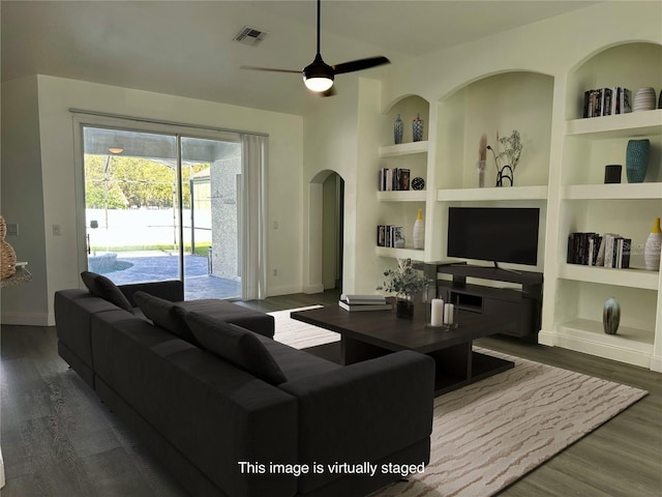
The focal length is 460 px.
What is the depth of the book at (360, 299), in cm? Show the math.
Edges: (340, 299), (386, 299)
Physical span ≈ 38.9 cm
Span in pixels = 386 - 340 = 46 px
Depth = focal length * physical span / span in pixels = 460 * 38.9 / 46 = 389.0 cm
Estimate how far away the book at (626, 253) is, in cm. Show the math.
Edges: (627, 238), (624, 268)
Physical span ≈ 27.1 cm
Span in pixels = sqrt((627 - 624)^2 + (268 - 238)^2) = 30 px
Depth = focal length * physical span / span in pixels = 460 * 27.1 / 30 = 415.5 cm
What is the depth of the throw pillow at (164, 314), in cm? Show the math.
Edges: (134, 293), (195, 344)
Physical span ≈ 42.9 cm
Span in pixels = sqrt((195 - 134)^2 + (344 - 293)^2) = 80 px
Depth = focal length * physical span / span in pixels = 460 * 42.9 / 80 = 246.7 cm
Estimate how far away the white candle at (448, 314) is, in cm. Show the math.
Edges: (449, 302), (447, 325)
Physical span ≈ 17.1 cm
Span in pixels = sqrt((449 - 447)^2 + (325 - 302)^2) = 23 px
Depth = focal length * physical span / span in pixels = 460 * 17.1 / 23 = 342.0 cm
